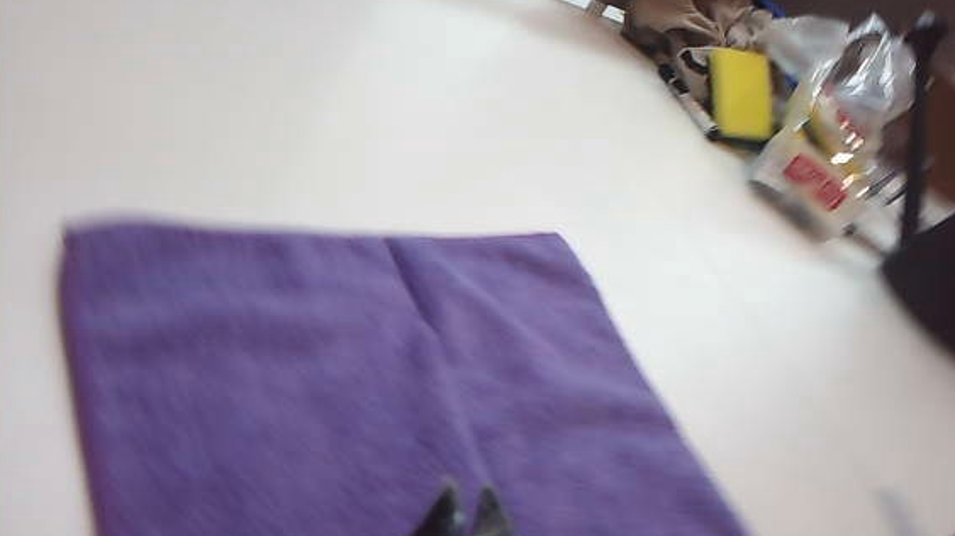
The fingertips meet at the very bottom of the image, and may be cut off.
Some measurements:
how far sideways is the cloth at pixel (284, 392) from the tool tip
In cm, please. Tell me briefly.
Answer: Maybe 9.3 cm left.
How far should the end effector advance along its axis to be level with the cloth at pixel (284, 392) (cm)? Tell me briefly.
Answer: 16.3 cm forward.
